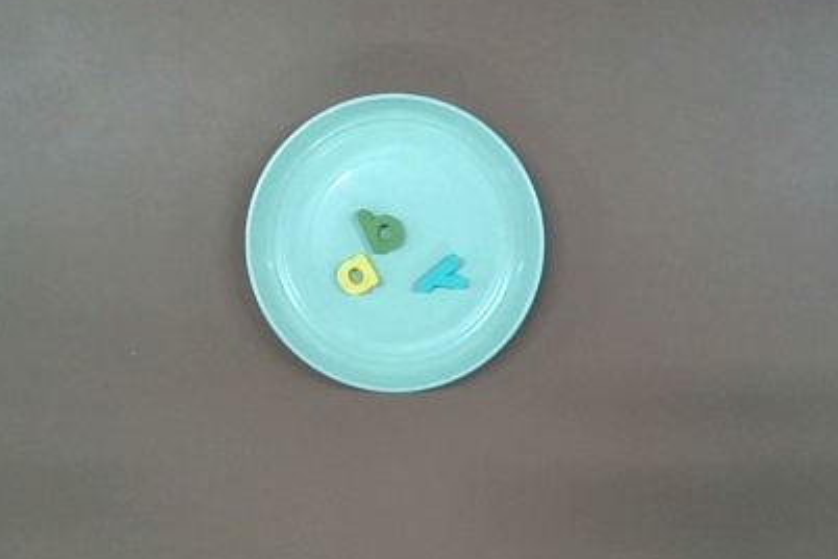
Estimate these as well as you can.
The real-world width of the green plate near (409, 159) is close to 198 millimeters.
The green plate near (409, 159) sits 548 millimeters from the camera.
